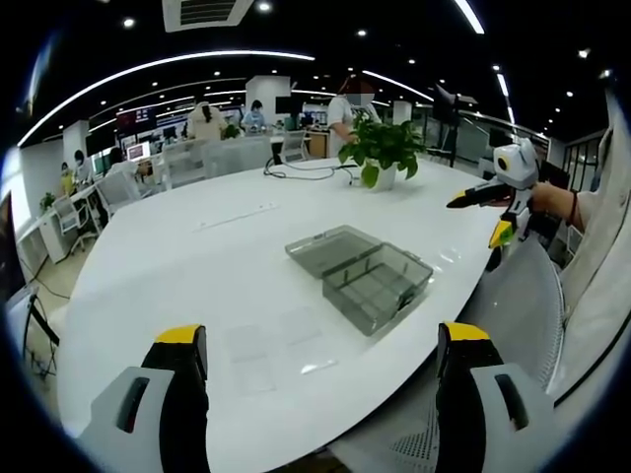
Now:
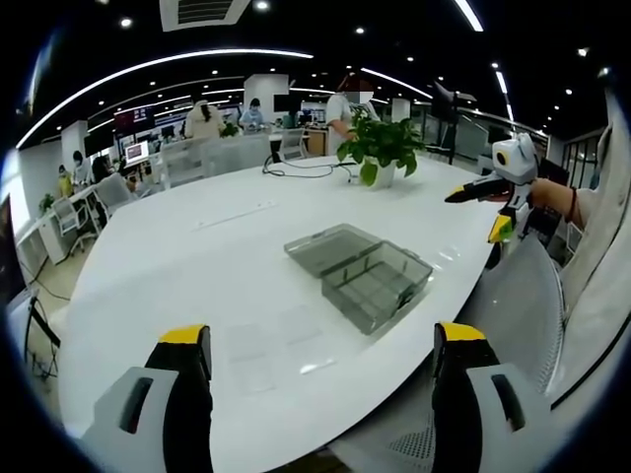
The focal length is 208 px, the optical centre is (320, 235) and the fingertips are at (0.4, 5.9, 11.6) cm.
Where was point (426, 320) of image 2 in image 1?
[426, 322]
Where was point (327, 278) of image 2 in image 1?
[328, 279]
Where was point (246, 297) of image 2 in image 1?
[249, 296]
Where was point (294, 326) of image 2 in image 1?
[298, 326]
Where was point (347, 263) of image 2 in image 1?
[348, 264]
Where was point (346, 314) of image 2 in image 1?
[347, 315]
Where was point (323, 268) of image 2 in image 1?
[325, 269]
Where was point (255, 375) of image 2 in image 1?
[254, 375]
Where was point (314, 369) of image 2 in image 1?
[314, 369]
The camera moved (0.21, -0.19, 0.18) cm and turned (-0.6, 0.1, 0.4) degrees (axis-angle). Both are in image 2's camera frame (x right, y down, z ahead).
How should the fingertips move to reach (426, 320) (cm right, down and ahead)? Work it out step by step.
Match in image 1: (426, 322)
Lens distortion: too large to triangulate
Depth: about 27.9 cm
Right of the camera: about 16.8 cm
Down from the camera: about 13.5 cm
From the fingertips = (right, down, depth) - fingertips = (16.8, 13.5, 27.9) - (0.4, 5.9, 11.6) = (16.4, 7.6, 16.3) cm
Between the fingers? no
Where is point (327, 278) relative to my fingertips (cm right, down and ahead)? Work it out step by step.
Match in image 1: (328, 279)
Lens distortion: small
Corrected for the turn = (328, 279) rotated by (0.6, -0.1, -0.4) degrees = (328, 277)
Disparity in x = 328 - 327 = 1 px, too small to triangulate
Depth: about 31.0 cm
Right of the camera = (x - centre x) * depth / focal length = (327 - 320) * 31.0 / 208 = 1.0 cm
Down from the camera = (y - centre y) * depth / focal length = (278 - 235) * 31.0 / 208 = 6.4 cm
From the fingertips = (right, down, depth) - fingertips = (1.0, 6.4, 31.0) - (0.4, 5.9, 11.6) = (0.6, 0.5, 19.4) cm
Between the fingers? no
